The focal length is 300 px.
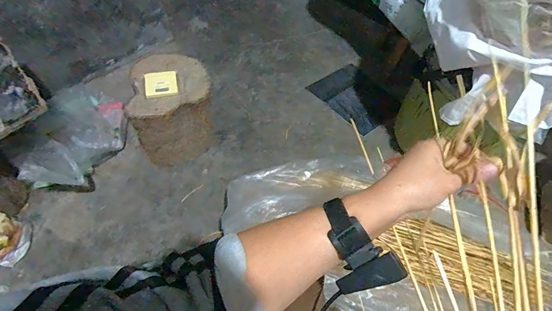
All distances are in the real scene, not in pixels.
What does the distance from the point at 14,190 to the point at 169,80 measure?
1.539 feet

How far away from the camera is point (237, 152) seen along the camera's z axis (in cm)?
97.6

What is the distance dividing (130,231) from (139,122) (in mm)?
319

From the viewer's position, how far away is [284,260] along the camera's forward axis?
1.005 feet

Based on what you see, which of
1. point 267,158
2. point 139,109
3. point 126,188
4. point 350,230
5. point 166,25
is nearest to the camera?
point 350,230

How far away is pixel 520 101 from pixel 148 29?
4.023 ft

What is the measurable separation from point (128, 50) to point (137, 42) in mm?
60

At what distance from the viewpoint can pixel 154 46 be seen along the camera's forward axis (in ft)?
4.063

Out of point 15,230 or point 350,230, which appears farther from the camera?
point 15,230

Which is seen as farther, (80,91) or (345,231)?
(80,91)

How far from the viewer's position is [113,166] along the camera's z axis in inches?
36.05

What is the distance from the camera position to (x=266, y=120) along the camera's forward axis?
3.519 feet

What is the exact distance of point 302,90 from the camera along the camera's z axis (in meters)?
1.173

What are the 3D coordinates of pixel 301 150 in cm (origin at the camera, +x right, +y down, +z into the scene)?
(9.1, -1.8, 104.1)

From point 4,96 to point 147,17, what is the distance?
0.698m

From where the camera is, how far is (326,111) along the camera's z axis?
3.764ft

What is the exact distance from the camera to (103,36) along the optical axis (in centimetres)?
104.8

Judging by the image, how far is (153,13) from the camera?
1176 mm

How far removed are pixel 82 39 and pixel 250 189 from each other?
77.6 cm

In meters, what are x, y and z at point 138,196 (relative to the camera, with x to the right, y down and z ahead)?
(-0.405, 0.120, 0.885)

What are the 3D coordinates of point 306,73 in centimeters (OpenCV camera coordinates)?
(12.8, -34.5, 125.5)

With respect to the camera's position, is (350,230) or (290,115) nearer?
(350,230)

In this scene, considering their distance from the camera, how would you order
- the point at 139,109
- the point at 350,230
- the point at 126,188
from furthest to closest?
1. the point at 126,188
2. the point at 139,109
3. the point at 350,230
